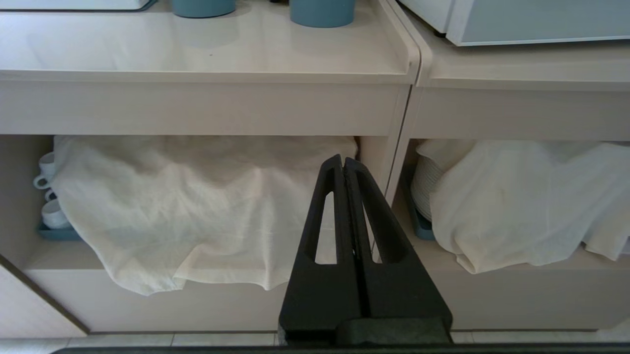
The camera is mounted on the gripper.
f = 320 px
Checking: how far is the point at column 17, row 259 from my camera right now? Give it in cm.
~73.7 centimetres.
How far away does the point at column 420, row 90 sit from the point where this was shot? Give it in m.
~0.442 metres.
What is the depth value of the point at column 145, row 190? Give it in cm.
~72.3 centimetres.
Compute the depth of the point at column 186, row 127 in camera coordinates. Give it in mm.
~483 millimetres.
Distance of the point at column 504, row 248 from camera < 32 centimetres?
Nope.
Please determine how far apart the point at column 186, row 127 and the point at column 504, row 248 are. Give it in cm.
~75.3 centimetres.
